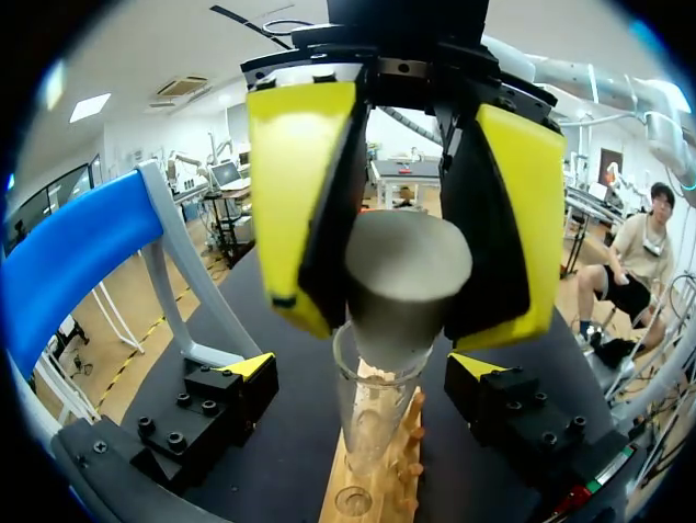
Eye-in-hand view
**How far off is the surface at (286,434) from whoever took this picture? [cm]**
18.9cm

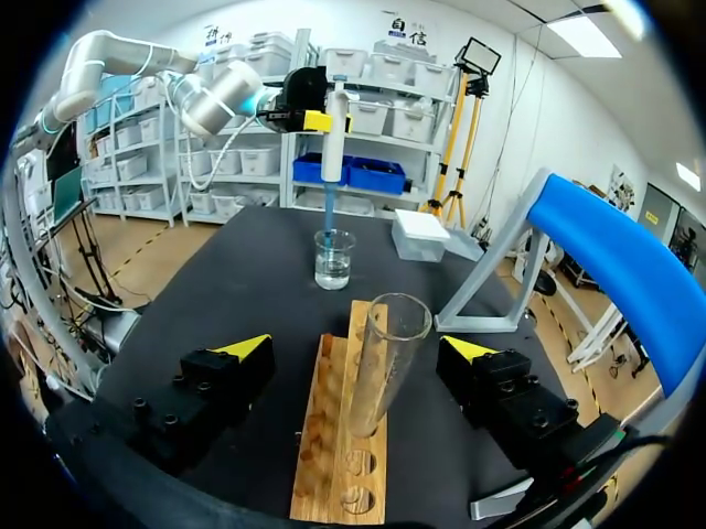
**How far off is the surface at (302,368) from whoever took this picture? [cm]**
25.5cm

